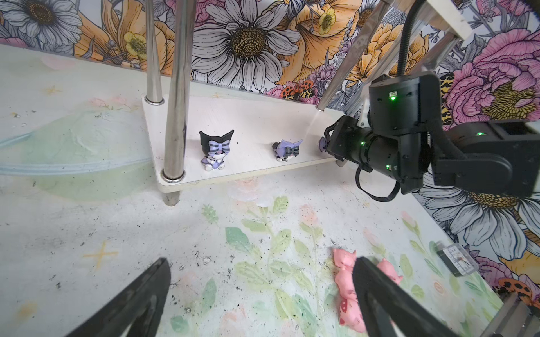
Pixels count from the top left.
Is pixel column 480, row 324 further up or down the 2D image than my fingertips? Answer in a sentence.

Pixel column 480, row 324 is further down in the 2D image.

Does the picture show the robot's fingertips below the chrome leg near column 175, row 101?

Yes.

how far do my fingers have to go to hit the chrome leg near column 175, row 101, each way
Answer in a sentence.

The fingertips will meet the chrome leg near column 175, row 101 after a gripper-frame move of 8.1 cm to the left, 5.5 cm up and 12.3 cm forward.

